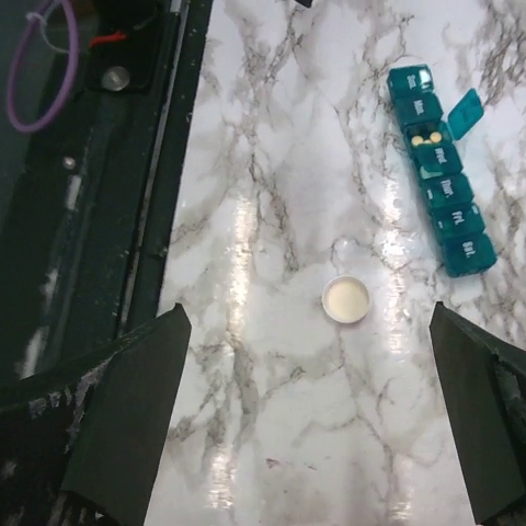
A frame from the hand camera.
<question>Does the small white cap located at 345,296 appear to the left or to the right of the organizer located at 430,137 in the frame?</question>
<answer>left</answer>
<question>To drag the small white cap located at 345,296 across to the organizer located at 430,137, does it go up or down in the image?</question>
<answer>up</answer>
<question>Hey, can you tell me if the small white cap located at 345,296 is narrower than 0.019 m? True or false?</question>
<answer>False</answer>
